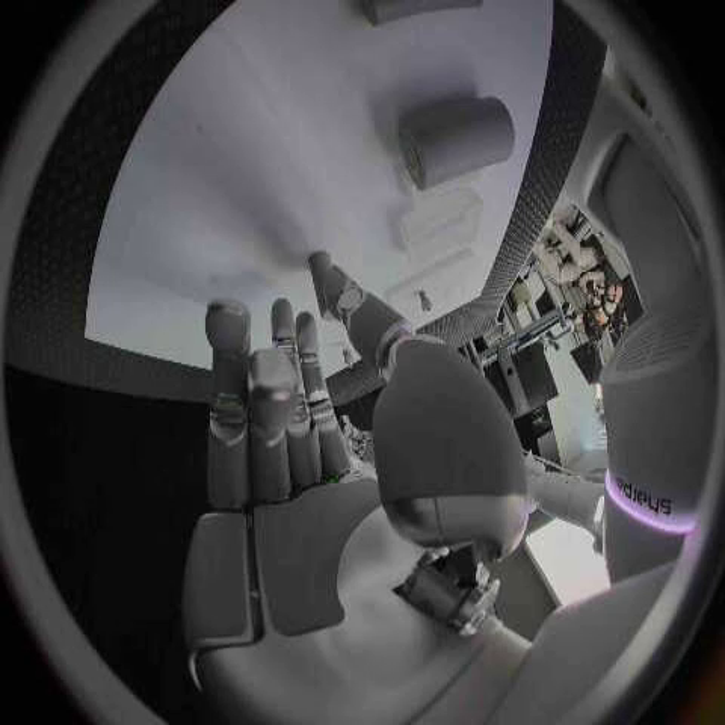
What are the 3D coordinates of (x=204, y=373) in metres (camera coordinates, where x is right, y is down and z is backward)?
(-0.205, 0.013, -0.225)

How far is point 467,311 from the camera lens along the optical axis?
1.280ft

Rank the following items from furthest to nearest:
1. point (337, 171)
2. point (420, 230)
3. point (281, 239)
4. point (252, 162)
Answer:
1. point (420, 230)
2. point (281, 239)
3. point (337, 171)
4. point (252, 162)

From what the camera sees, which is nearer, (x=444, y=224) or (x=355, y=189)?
(x=355, y=189)

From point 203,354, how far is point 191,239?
0.442ft

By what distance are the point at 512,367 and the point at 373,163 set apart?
4.356ft

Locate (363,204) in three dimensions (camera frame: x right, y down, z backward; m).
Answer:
(0.003, -0.086, -0.124)

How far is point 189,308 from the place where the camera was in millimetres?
132

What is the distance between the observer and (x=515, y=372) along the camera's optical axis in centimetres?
102.8

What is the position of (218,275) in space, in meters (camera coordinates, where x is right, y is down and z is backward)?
(-0.101, -0.050, -0.122)

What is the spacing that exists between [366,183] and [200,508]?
39.7 centimetres

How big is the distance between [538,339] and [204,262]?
1.54 metres

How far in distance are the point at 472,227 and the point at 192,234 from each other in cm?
20.5

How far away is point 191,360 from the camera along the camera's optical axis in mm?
188

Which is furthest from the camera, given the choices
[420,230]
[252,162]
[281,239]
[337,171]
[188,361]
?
[188,361]

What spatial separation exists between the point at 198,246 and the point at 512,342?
1429mm

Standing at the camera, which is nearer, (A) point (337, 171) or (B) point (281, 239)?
(A) point (337, 171)

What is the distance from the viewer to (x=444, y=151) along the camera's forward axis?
0.242 feet

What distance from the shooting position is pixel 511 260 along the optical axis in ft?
0.85

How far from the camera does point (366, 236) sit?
148 millimetres

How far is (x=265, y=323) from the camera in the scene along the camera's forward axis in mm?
194

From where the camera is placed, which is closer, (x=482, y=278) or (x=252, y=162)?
(x=252, y=162)

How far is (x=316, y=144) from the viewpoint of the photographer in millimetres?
82
